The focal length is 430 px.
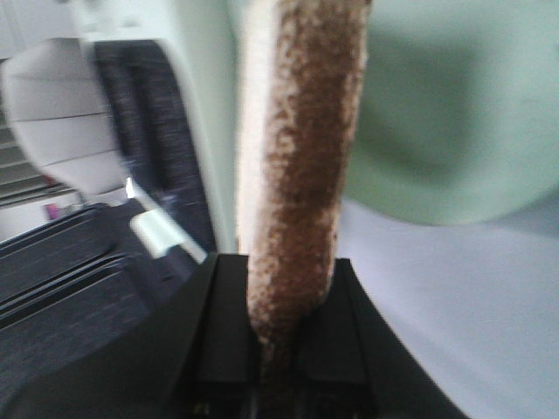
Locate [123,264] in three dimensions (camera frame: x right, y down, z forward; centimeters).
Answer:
(-13.1, 6.2, 36.1)

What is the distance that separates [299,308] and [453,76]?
10.6 centimetres

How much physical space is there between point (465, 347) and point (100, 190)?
137.9cm

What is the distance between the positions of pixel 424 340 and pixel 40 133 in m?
1.48

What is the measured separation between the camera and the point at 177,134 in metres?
0.28

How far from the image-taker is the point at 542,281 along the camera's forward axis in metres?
0.15

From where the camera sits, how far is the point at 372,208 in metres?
0.18

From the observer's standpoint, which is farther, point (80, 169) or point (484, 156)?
point (80, 169)

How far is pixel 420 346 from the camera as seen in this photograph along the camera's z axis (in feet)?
0.70

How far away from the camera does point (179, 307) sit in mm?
86

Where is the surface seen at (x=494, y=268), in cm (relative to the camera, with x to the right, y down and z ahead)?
(8.2, 3.0, 16.5)

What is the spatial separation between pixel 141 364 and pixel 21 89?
1.50 meters

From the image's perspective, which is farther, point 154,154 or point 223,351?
point 154,154

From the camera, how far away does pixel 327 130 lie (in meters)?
0.07

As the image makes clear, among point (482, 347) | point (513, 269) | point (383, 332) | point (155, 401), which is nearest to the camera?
point (155, 401)

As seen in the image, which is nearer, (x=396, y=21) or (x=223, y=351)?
(x=223, y=351)

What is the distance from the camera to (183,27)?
0.21 metres

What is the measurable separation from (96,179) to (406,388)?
1476 mm

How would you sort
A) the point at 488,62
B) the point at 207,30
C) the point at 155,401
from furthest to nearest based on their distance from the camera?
1. the point at 207,30
2. the point at 488,62
3. the point at 155,401

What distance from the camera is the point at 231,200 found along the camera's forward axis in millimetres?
244

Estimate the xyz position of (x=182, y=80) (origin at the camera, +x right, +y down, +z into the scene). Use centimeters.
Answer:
(-5.0, -5.6, 22.0)

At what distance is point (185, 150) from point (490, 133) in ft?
0.60

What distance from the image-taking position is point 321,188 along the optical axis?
0.07 metres
